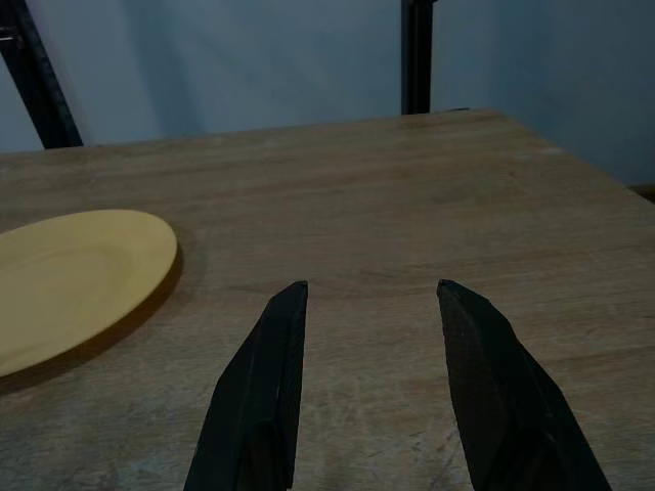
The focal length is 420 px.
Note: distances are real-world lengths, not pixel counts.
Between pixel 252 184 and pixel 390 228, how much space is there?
0.557 ft

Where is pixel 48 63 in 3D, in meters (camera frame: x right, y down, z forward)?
(-0.535, -0.339, 0.794)

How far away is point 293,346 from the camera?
0.08 meters

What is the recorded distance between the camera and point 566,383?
19.5 cm

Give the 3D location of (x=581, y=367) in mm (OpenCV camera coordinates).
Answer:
(123, 62, 201)

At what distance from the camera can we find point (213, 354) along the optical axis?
0.23 meters

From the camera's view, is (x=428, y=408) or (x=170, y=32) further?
(x=170, y=32)

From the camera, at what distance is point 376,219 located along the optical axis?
13.63 inches

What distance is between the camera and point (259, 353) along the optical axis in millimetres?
77

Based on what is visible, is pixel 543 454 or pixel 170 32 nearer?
pixel 543 454

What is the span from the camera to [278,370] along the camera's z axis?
73 millimetres

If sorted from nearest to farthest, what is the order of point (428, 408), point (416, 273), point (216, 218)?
point (428, 408)
point (416, 273)
point (216, 218)

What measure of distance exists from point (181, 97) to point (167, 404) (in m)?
0.82

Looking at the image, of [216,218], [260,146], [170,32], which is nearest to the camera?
[216,218]

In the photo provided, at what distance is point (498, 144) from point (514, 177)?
94 mm

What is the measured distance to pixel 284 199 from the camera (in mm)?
393

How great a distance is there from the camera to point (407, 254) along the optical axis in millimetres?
297

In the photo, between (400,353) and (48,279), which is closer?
(400,353)

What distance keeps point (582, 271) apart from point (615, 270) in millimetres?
19

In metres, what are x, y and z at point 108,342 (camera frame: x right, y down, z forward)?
(-0.131, 0.061, 0.248)

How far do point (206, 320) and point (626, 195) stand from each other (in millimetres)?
344

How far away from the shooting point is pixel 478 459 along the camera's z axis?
0.08 metres

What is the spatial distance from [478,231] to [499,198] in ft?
0.20
